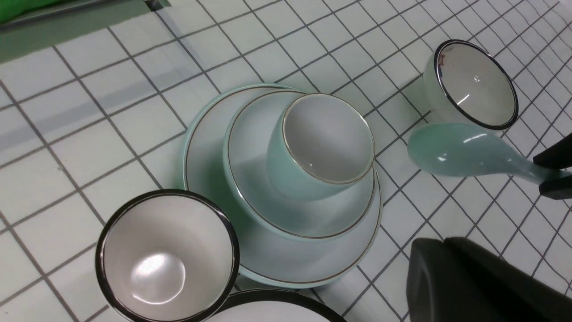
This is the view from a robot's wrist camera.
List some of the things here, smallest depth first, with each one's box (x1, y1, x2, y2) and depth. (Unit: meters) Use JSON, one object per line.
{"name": "white bowl with black rim", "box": [95, 189, 240, 322], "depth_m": 0.279}
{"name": "white plate with black rim", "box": [181, 84, 382, 288], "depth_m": 0.309}
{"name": "light green cup", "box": [266, 93, 375, 201], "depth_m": 0.328}
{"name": "white bowl with black rim", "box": [423, 40, 519, 131], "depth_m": 0.478}

